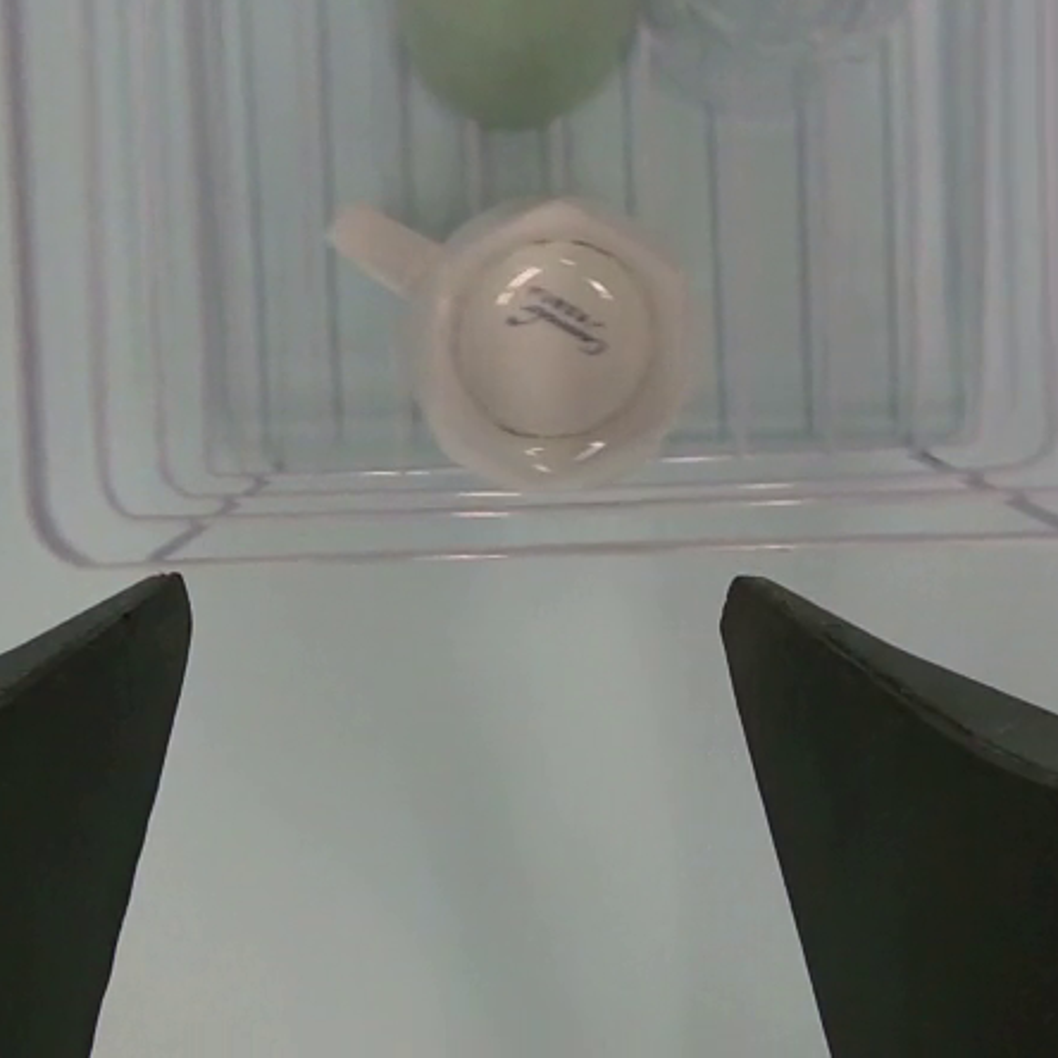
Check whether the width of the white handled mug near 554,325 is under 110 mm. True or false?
true

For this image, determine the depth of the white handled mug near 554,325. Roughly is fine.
21 cm

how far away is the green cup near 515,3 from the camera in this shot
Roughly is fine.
23 cm

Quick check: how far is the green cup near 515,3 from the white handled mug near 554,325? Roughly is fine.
9 cm

